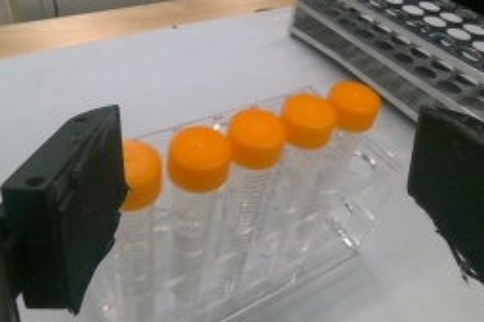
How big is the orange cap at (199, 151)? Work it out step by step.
True span ≈ 2.2 cm
Endpoints: (199, 126), (199, 191)
Span in pixels = 191 - 126 = 65 px
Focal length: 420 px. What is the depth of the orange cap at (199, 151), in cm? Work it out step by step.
Distance from the camera = focal length * true span / span in pixels = 420 * 2.2 / 65 = 14.2 cm
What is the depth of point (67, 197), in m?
0.069
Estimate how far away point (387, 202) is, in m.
0.286
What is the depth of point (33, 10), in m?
1.606
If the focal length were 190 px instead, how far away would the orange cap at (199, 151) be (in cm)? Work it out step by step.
Distance from the camera = focal length * true span / span in pixels = 190 * 2.2 / 65 = 6.4 cm
